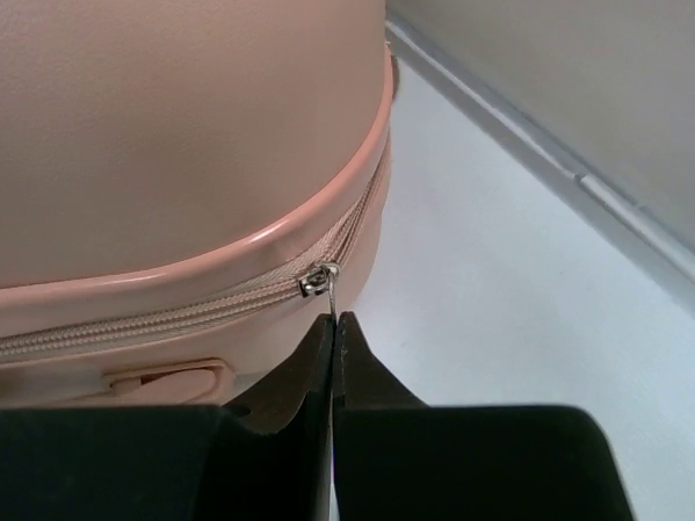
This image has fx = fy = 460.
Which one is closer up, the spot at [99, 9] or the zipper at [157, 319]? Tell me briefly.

Going with the spot at [99, 9].

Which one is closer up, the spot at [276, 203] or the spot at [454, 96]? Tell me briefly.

Going with the spot at [276, 203].

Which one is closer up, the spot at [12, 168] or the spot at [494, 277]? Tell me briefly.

Going with the spot at [12, 168].

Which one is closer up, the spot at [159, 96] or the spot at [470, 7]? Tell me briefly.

Going with the spot at [159, 96].

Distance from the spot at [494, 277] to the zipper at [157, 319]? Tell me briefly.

It comes to 200 mm.

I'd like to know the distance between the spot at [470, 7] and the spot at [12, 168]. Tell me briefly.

My estimate is 334 mm.

